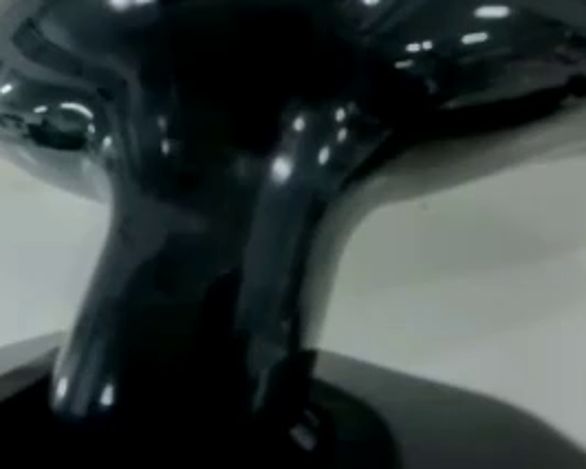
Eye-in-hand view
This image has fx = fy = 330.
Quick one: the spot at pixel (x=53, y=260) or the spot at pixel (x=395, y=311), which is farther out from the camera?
spot at pixel (x=53, y=260)
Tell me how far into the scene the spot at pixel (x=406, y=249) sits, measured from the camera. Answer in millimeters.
122
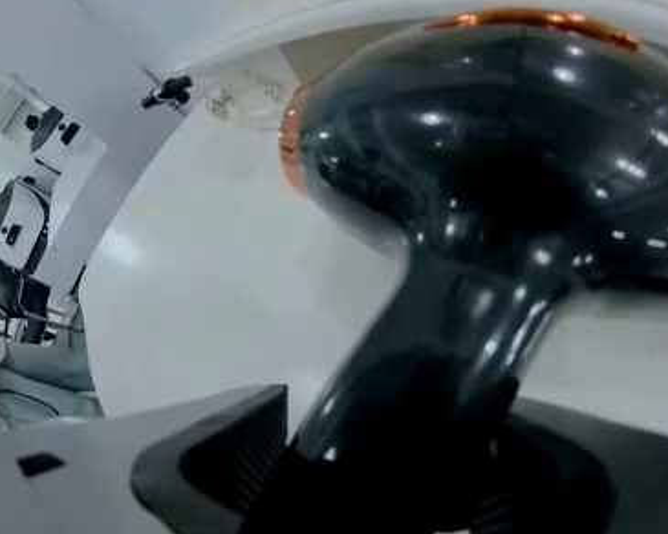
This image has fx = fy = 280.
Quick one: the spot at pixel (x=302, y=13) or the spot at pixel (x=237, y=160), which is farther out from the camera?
spot at pixel (x=237, y=160)
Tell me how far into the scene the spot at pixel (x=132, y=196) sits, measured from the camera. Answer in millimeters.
344
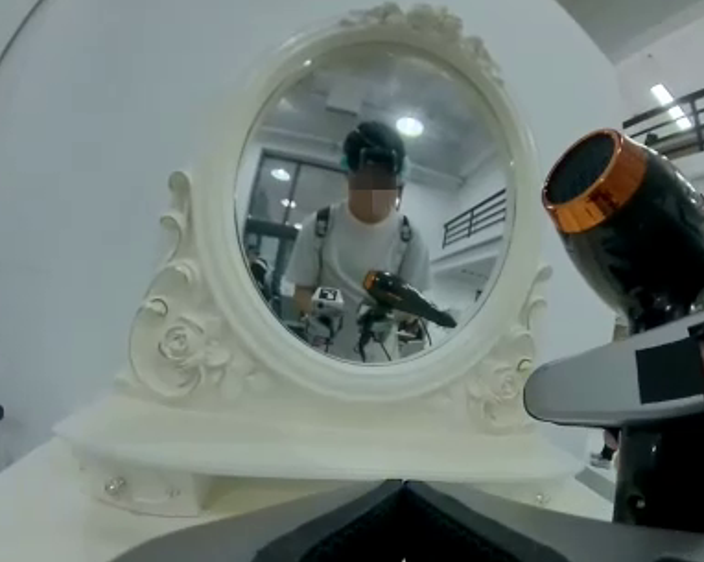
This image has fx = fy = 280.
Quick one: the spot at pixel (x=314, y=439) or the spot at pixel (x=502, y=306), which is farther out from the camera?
spot at pixel (x=502, y=306)
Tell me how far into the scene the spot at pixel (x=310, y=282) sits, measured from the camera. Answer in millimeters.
415
